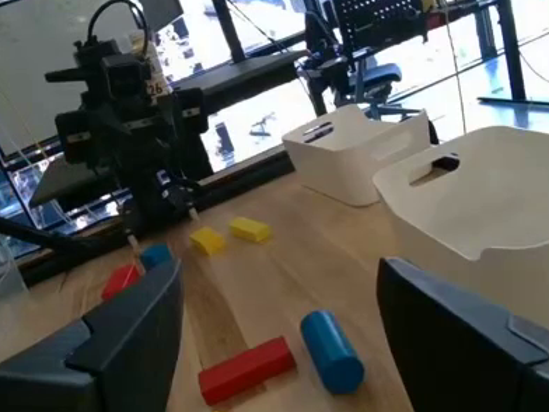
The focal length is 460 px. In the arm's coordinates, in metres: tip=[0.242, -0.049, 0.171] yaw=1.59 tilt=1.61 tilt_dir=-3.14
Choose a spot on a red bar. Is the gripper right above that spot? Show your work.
Red bar: at (235, 374)
Where the gripper would land: below the picture
Error right in the picture ≈ -0.077 m
Error up in the picture ≈ 0.195 m
Picture right, in the arm's axes = (cos(yaw), sin(yaw)) = (cos(1.59), sin(1.59)) = (-0.019, 1.000)
Picture up, in the arm's axes = (-sin(yaw), cos(yaw)) = (-1.000, -0.019)
Move = error right * picture right + error up * picture up = -0.077 * (-0.019, 1.000) + 0.195 * (-1.000, -0.019) = (-0.194, -0.081) m
New position = tip + move = (0.242, -0.049) + (-0.194, -0.081) = (0.048, -0.130) m
Distance to move = sqrt((-0.194)^2 + (-0.081)^2) = 0.210 m
Lined up (within 0.02 m)? 0.210 >= 0.02, so no
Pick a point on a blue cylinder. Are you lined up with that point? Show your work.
Blue cylinder: at (338, 365)
Where the gripper would land: below the picture
Error right in the picture ≈ 0.000 m
Error up in the picture ≈ 0.163 m
Picture right, in the arm's axes = (cos(yaw), sin(yaw)) = (cos(1.59), sin(1.59)) = (-0.019, 1.000)
Picture up, in the arm's axes = (-sin(yaw), cos(yaw)) = (-1.000, -0.019)
Move = error right * picture right + error up * picture up = 0.000 * (-0.019, 1.000) + 0.163 * (-1.000, -0.019) = (-0.163, -0.003) m
New position = tip + move = (0.242, -0.049) + (-0.163, -0.003) = (0.079, -0.052) m
Distance to move = sqrt((-0.163)^2 + (-0.003)^2) = 0.163 m
Lined up (within 0.02 m)? 0.163 >= 0.02, so no
